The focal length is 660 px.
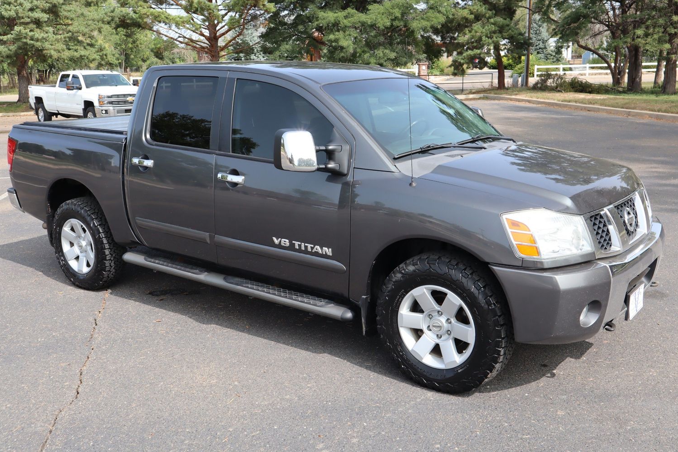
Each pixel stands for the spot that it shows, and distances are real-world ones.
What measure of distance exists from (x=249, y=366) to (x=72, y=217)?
7.79ft

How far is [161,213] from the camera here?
16.0 feet

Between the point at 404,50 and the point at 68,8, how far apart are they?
652 inches

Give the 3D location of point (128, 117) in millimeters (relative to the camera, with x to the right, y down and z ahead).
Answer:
(-2353, -1206, 7405)

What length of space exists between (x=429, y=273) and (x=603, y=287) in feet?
2.96

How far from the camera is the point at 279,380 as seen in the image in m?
3.96

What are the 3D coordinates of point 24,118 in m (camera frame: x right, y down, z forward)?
(-12.87, -4.40, 27.12)

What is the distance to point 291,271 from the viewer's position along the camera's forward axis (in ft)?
14.1

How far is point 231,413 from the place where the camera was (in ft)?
11.8

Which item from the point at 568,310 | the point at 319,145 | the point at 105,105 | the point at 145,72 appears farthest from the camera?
the point at 105,105

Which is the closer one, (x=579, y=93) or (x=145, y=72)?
(x=145, y=72)

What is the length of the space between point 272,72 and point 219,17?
2871cm

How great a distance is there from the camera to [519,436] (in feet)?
10.9

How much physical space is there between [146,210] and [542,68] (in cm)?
4278

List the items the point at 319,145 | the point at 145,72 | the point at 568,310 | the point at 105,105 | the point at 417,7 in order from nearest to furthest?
the point at 568,310 < the point at 319,145 < the point at 145,72 < the point at 105,105 < the point at 417,7

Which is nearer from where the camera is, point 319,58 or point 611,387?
point 611,387

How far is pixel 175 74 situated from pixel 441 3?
97.3 ft

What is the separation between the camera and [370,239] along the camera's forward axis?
386 cm

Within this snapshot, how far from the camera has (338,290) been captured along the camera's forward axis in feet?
13.6

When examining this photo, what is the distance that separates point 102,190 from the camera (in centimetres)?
528

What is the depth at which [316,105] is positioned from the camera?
13.6ft

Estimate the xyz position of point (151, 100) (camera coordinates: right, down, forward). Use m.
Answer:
(-1.43, -0.96, 5.08)

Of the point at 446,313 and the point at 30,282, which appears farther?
the point at 30,282
